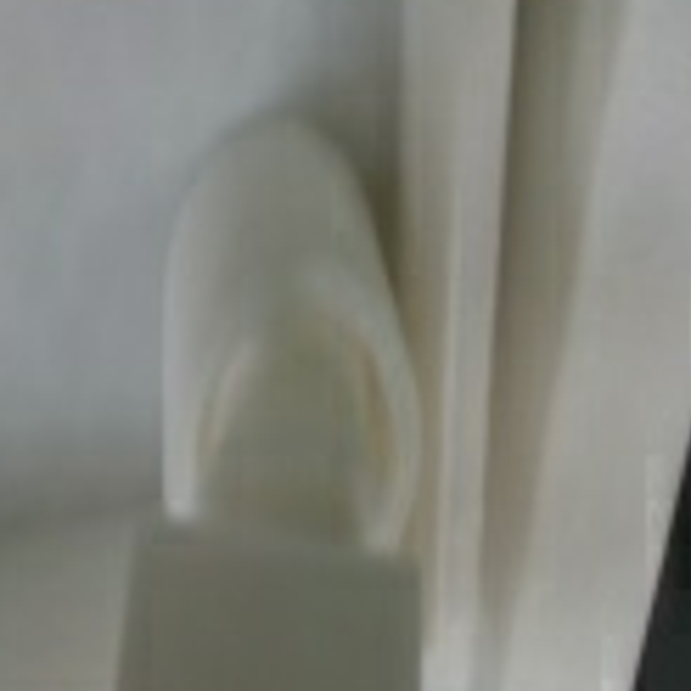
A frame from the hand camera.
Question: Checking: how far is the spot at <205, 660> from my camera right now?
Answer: 0.088 m

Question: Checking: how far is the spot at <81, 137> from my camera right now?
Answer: 0.124 m

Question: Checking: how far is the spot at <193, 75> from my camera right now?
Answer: 0.125 m

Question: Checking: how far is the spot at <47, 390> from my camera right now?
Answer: 0.133 m

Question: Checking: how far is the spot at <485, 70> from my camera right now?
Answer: 0.115 m

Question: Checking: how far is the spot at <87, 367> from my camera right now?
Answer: 0.134 m

